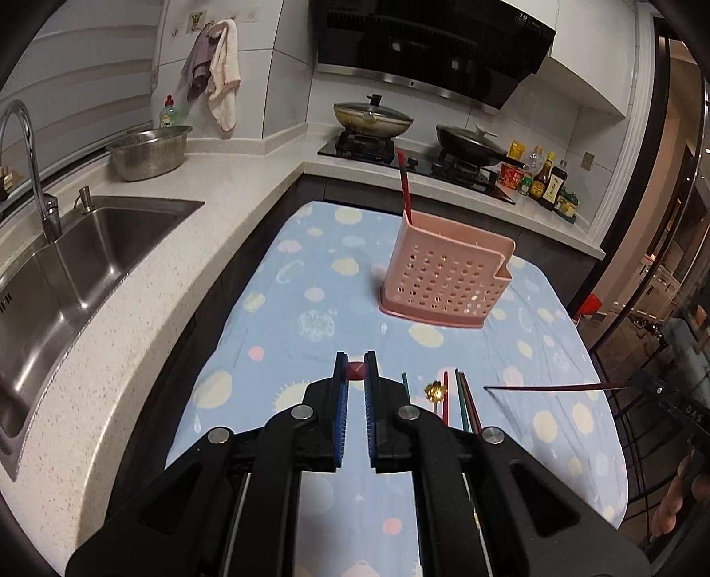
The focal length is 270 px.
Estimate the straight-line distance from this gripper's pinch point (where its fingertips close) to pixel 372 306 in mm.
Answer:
282

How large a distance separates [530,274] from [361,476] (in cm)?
63.7

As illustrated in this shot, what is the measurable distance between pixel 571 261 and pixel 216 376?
4.181 feet

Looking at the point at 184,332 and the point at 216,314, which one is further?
the point at 216,314

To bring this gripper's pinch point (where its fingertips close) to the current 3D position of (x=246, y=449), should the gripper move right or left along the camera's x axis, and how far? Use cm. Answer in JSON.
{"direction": "left", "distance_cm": 3.2}

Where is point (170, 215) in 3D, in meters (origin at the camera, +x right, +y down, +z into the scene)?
(-0.350, -0.137, 0.416)

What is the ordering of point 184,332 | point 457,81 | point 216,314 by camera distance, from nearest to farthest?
point 184,332 → point 216,314 → point 457,81

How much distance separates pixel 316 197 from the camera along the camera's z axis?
843 mm

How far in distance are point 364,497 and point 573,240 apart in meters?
1.139

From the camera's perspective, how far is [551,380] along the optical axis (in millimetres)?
351

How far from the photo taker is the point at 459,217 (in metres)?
0.848

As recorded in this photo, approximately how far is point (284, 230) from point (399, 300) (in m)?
0.288

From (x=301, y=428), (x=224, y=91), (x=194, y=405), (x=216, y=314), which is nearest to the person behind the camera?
(x=301, y=428)

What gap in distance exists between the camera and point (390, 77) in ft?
3.155

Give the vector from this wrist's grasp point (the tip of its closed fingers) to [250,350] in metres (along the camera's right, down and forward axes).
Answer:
(-0.127, 0.041, 0.175)

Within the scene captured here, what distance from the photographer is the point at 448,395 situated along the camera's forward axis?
313mm

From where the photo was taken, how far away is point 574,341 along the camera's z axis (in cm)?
44.3

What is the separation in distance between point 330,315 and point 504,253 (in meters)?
0.286

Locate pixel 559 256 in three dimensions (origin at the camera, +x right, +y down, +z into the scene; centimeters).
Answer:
(84.3, -13.0, 89.8)

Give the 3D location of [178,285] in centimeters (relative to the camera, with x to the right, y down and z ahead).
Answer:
(-21.7, -0.3, 28.4)

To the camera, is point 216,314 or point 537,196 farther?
point 537,196

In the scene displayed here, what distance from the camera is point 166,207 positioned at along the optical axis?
0.433 meters

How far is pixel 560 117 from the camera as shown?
0.963 meters

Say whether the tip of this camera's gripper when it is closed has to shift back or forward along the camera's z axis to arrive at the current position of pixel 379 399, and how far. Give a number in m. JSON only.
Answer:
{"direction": "back", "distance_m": 0.044}

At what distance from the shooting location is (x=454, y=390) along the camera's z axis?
320mm

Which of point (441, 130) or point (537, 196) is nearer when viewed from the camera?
point (441, 130)

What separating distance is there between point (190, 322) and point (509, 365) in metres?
0.460
